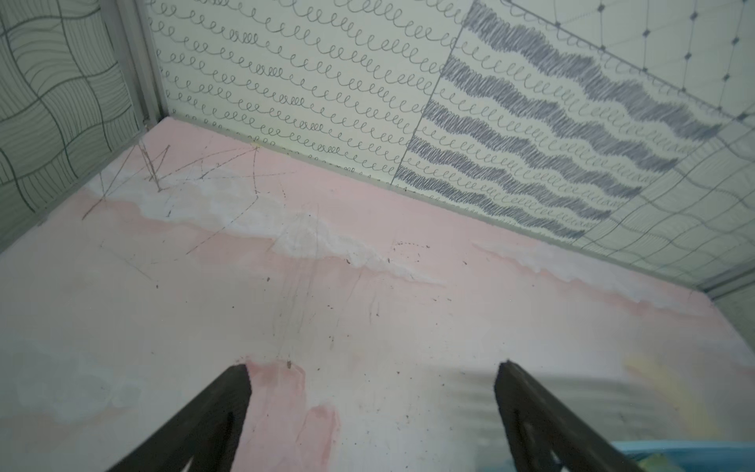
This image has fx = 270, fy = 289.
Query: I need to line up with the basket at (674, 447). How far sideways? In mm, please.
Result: 256 millimetres to the right
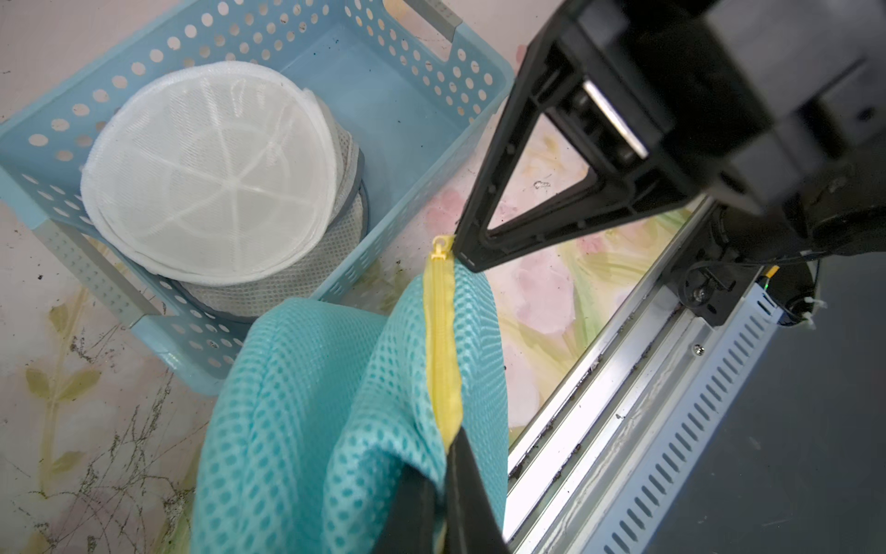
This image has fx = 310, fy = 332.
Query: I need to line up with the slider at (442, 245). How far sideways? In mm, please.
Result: 2 millimetres to the right
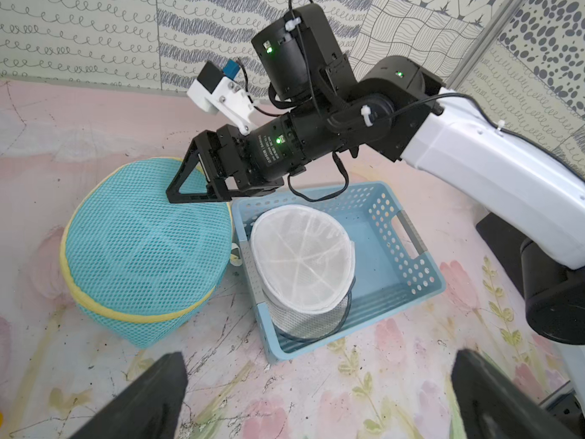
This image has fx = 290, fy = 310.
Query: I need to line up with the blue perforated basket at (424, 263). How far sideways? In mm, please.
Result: 178 millimetres to the right
